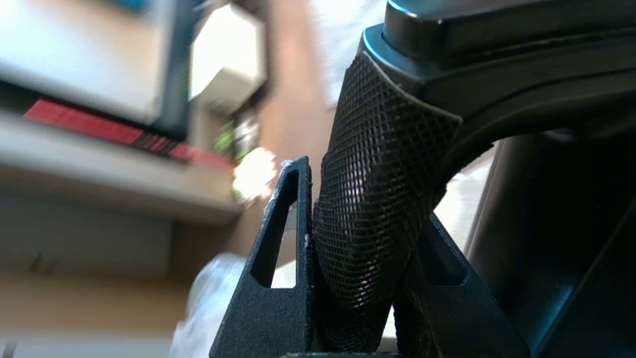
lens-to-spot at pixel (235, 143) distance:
2.76 metres
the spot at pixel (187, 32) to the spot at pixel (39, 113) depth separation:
1.06 metres
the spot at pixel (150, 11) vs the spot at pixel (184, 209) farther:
the spot at pixel (150, 11)
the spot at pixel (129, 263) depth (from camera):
2.67 metres
